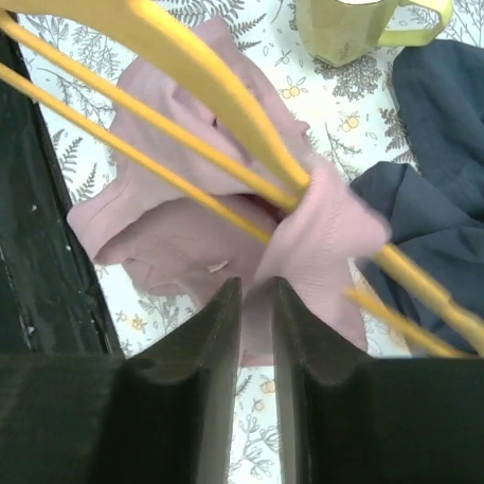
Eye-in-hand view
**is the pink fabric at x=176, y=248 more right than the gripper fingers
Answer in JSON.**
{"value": false}

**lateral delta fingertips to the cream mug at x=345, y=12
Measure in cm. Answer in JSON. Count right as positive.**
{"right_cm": 6}

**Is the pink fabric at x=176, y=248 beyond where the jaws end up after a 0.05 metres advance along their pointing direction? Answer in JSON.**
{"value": true}

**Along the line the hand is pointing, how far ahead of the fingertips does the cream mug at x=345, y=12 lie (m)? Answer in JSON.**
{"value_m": 0.22}

